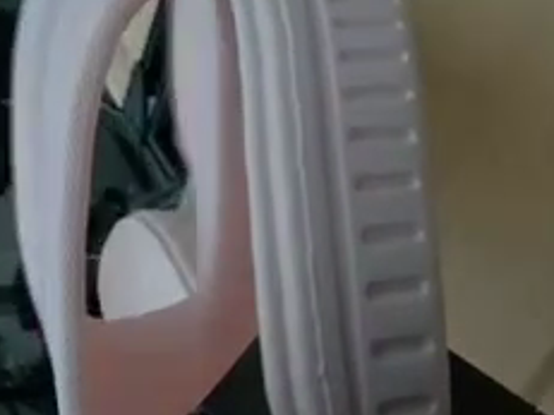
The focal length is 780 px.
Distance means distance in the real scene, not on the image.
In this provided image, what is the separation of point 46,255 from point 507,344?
4.82 inches

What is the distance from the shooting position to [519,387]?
0.20m

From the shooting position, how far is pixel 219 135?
141 mm

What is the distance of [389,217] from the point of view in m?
0.07

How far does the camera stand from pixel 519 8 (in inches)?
8.12

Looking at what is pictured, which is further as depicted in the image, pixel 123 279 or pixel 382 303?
pixel 123 279

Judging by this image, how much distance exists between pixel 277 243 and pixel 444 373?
20 millimetres

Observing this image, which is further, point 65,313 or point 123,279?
point 123,279

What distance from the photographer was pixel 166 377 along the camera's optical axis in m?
0.14

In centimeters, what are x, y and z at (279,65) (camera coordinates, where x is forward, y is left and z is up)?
(7.7, 0.0, 1.4)

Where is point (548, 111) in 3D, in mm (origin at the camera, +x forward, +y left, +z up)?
(196, -69, 24)

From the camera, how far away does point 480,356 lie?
0.21 metres

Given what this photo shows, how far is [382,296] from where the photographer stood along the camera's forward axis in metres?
0.07

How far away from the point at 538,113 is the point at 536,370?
6.5 centimetres

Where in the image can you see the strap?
[56, 142]

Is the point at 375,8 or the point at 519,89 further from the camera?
the point at 519,89

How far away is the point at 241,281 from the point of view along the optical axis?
138 millimetres

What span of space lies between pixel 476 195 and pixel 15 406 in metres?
3.06
